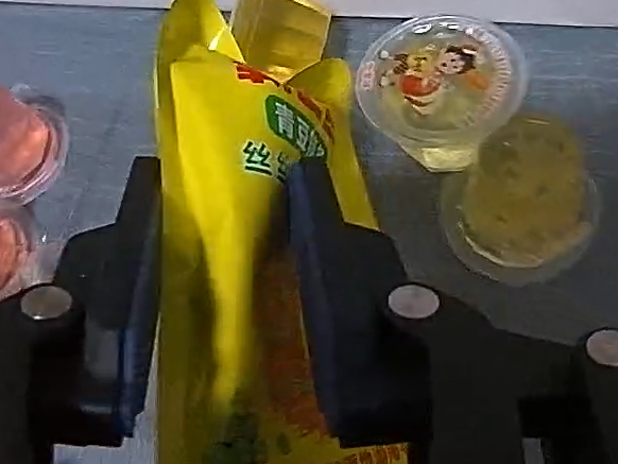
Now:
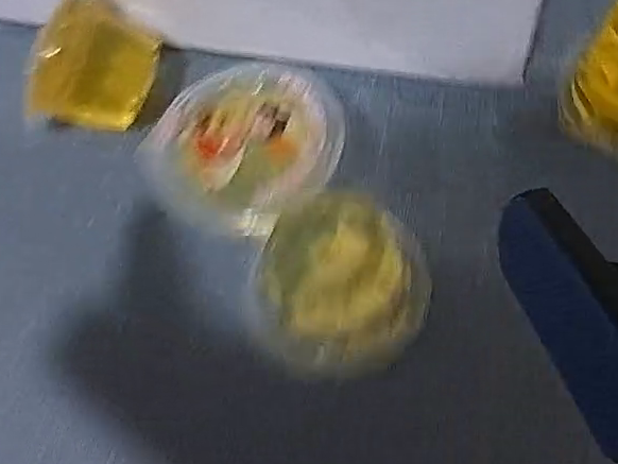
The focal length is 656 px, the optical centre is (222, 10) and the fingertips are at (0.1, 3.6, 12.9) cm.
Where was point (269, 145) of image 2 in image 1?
[464, 80]
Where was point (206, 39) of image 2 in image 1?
[359, 7]
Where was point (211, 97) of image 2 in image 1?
[398, 45]
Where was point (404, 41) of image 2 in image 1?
out of view
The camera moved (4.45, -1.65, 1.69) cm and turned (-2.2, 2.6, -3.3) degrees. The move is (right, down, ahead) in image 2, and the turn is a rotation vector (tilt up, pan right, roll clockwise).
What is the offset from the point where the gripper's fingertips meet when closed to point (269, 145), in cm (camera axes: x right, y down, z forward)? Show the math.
In image 1: (464, 80)
Lens distortion: too large to triangulate
Estimated depth ≈ 15.2 cm
Right of the camera = (x - centre x) * depth / focal length = (269 - 222) * 15.2 / 656 = 1.1 cm
Down from the camera = (y - centre y) * depth / focal length = (145 - 10) * 15.2 / 656 = 3.1 cm
From the fingertips = (right, down, depth) - fingertips = (1.1, 3.1, 15.2) - (0.1, 3.6, 12.9) = (1.0, -0.5, 2.3) cm
Between the fingers? no
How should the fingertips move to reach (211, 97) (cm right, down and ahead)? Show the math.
In image 1: (398, 45)
Lens distortion: small
Without the rotation = (398, 45) rotated by (2.2, -2.6, 3.3) degrees = (365, 29)
Parallax in x = 365 - 211 = 154 px
Pixels from centre = 365 - 222 = 143 px
Depth = (focal length * move right - pixels from centre * move ahead) / parallax = (656 * 4.45 - 143 * 1.69) / 154 = (2919.2 - 241.67) / 154 = 2677.53 / 154 = 17.4 cm
Right of the camera = (x - centre x) * depth / focal length = (211 - 222) * 17.4 / 656 = -0.3 cm
Down from the camera = (y - centre y) * depth / focal length = (97 - 10) * 17.4 / 656 = 2.3 cm
From the fingertips = (right, down, depth) - fingertips = (-0.3, 2.3, 17.4) - (0.1, 3.6, 12.9) = (-0.4, -1.3, 4.5) cm
Between the fingers? no
